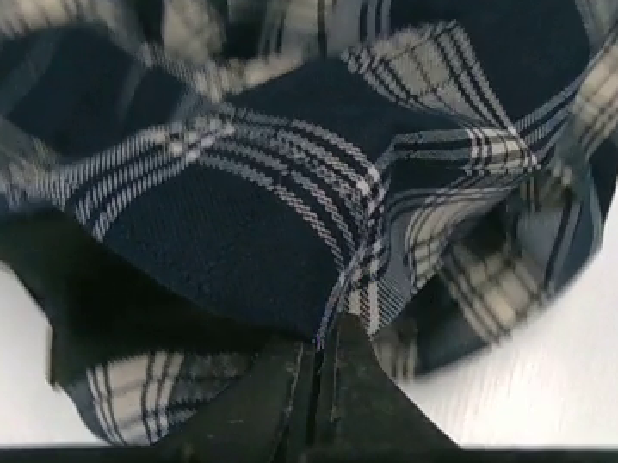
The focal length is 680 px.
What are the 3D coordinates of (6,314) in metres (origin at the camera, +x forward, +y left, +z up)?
(0.334, 0.146, -0.040)

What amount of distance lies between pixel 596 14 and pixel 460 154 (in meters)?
0.085

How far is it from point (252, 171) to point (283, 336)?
0.038 metres

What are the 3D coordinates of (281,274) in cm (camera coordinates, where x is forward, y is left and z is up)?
(13.0, 0.5, -0.8)

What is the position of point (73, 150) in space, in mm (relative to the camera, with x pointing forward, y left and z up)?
(236, 80, 28)

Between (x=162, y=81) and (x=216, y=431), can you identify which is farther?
(x=162, y=81)

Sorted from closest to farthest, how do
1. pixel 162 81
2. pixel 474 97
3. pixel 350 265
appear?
pixel 350 265, pixel 474 97, pixel 162 81

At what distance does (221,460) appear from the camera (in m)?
0.071

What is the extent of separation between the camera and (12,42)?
10.64 inches

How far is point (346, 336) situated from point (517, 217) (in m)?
0.204

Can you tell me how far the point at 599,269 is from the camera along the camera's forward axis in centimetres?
33.4

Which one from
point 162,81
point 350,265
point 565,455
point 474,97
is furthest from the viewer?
point 162,81

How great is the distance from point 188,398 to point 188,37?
0.160 metres

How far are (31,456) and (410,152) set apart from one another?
0.141 meters

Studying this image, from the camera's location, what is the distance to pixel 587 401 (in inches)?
12.87

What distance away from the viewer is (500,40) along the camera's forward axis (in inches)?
8.05

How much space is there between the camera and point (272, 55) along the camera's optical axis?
0.287 meters

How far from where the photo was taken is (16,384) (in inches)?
12.98

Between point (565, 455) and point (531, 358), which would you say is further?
point (531, 358)

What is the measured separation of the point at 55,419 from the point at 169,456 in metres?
0.319

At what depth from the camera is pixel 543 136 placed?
203 mm

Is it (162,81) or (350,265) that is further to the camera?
(162,81)

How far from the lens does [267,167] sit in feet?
0.470
